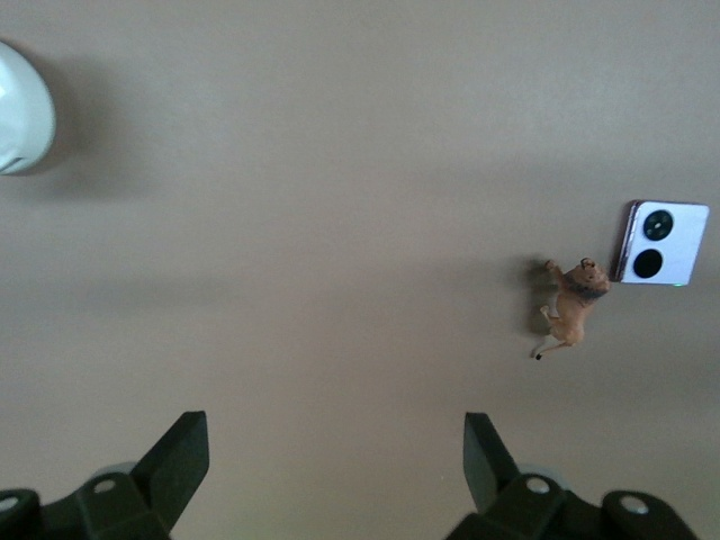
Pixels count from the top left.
What's the depth to point (311,106)?
=> 39.9cm
What's the depth to point (702,286)?
=> 47.3cm
What's the depth to point (564,104)?
=> 40.9cm
What's the depth to point (344,127)?
=> 40.6cm
